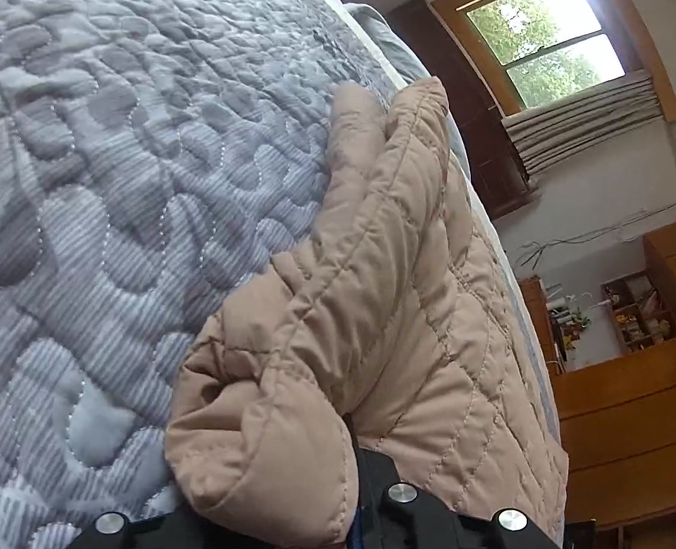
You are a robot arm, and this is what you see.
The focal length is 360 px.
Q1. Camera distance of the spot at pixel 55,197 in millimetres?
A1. approx. 78 millimeters

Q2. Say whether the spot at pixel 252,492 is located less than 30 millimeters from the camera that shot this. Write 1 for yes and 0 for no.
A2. 0

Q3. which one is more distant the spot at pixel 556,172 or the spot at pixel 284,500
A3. the spot at pixel 556,172

